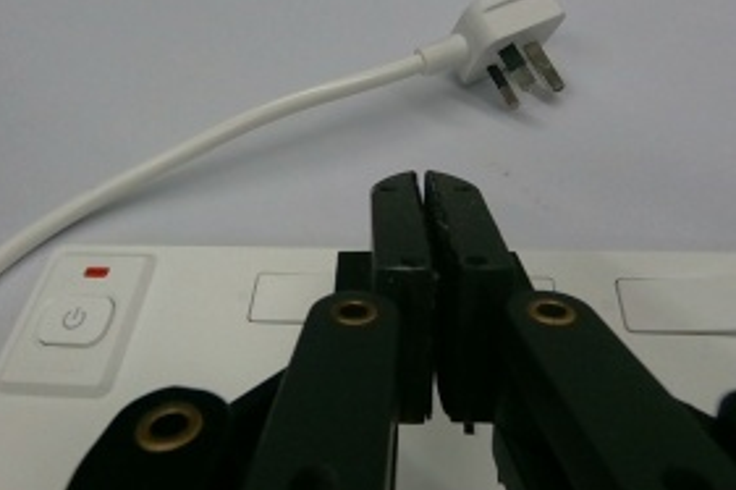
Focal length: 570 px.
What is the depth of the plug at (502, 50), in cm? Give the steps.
Physical size ≈ 3.6 cm
Edges: (457, 67), (551, 34)
Size in the image = √((551 - 457)² + (67 - 34)²) = 100 px
Depth = focal length · physical size / size in the image = 570 · 3.6 / 100 = 20.5 cm
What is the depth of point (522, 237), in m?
0.174
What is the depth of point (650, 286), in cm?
13.3
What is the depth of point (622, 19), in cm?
23.9
